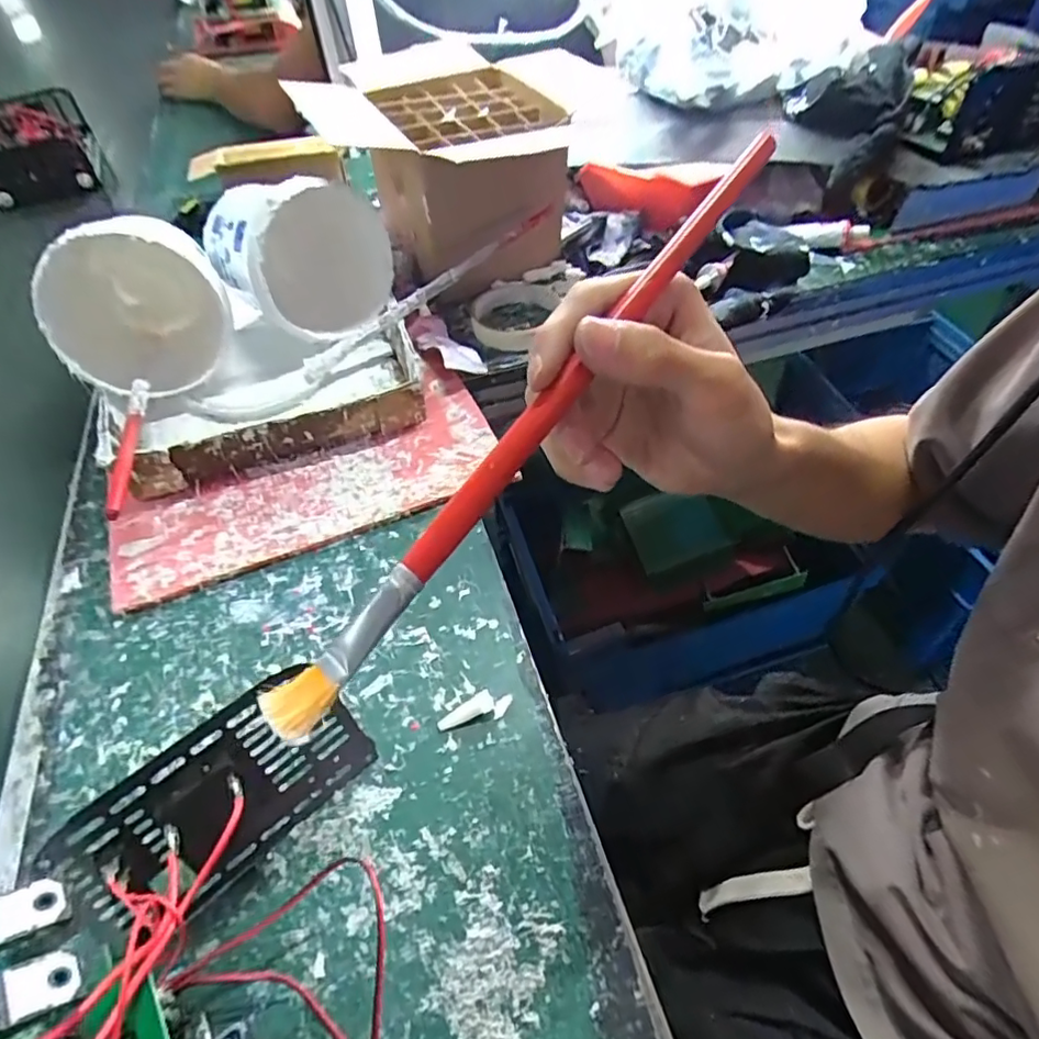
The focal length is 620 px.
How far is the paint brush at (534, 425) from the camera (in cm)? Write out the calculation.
Edge pixels: (774, 150), (268, 726)
Real size parallel to the image plane ~ 25.1 cm
Size in pixels = sqrt((774 - 268)**2 + (726 - 150)**2) = 767 px
Distance from the camera = focal length * real size / size in pixels = 620 * 25.1 / 767 = 20.3 cm
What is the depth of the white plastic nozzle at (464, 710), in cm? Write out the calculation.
Edge pixels: (437, 725), (494, 698)
Real size parallel to the image plane ~ 3.5 cm
Size in pixels = sqrt((494 - 437)**2 + (725 - 698)**2) = 63 px
Distance from the camera = focal length * real size / size in pixels = 620 * 3.5 / 63 = 34.4 cm
